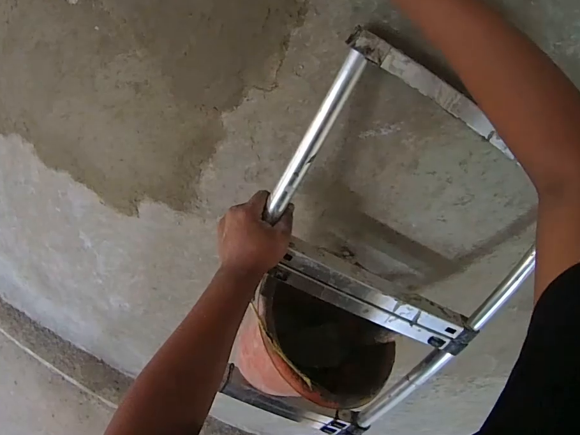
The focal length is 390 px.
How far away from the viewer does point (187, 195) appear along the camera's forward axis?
30.54 inches

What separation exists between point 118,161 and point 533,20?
2.510 ft

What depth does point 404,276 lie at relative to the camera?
0.779 meters

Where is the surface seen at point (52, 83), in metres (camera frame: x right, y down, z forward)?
(-0.466, -0.258, 0.639)

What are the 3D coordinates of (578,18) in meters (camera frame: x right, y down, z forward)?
(0.353, -0.217, 0.326)

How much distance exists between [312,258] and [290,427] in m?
2.676

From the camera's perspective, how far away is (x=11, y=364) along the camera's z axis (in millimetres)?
1987

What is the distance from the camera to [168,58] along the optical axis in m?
0.537

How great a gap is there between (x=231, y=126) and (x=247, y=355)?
15.60 inches

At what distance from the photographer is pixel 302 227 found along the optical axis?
73.7 centimetres

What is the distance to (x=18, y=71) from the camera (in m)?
0.641

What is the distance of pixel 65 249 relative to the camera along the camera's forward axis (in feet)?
3.895

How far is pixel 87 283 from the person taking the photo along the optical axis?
1319mm

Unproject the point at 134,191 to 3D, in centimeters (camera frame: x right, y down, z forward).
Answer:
(-34.0, -5.3, 81.5)

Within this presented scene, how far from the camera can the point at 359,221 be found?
68.8 centimetres
